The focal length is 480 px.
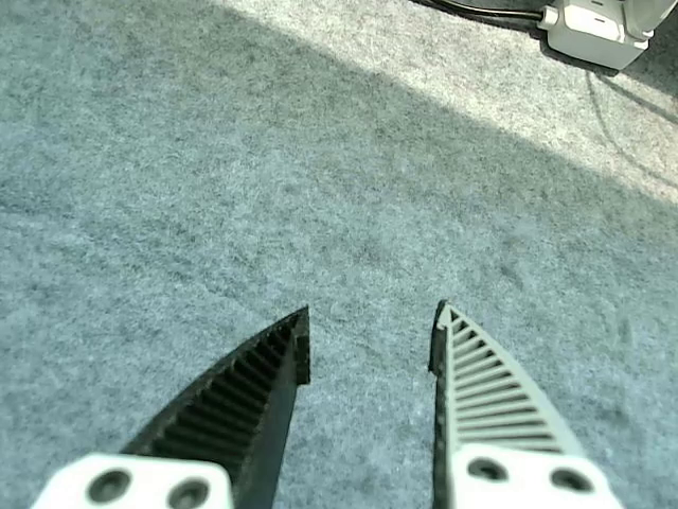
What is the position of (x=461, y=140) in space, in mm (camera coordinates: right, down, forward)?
(59, -55, 226)

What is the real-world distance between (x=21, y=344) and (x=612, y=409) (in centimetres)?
22.4

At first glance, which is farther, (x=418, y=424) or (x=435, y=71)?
(x=435, y=71)

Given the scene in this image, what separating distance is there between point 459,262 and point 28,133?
178 mm

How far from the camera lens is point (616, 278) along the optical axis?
0.720 feet

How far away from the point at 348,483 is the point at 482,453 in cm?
10.2

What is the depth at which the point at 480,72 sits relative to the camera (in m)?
0.24

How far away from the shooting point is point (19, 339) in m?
0.16

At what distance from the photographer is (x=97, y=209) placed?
0.585 feet

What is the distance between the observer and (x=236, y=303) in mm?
177

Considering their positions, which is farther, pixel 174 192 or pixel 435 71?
pixel 435 71

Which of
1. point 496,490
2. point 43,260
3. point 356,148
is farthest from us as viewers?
point 356,148

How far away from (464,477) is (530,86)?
0.741 feet

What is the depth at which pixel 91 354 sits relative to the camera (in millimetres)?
161

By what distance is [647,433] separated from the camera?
198 mm

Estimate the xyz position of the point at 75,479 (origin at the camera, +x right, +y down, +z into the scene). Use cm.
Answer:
(-3.9, 3.3, 7.1)

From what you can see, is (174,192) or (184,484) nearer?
(184,484)

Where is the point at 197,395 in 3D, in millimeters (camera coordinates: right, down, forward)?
(-28, 28, 97)

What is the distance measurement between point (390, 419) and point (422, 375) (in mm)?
20

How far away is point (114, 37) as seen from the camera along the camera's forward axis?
0.674ft

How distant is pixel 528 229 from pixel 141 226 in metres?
0.16

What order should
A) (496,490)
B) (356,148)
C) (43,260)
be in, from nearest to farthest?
(496,490) < (43,260) < (356,148)

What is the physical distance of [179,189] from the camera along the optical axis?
18.7cm
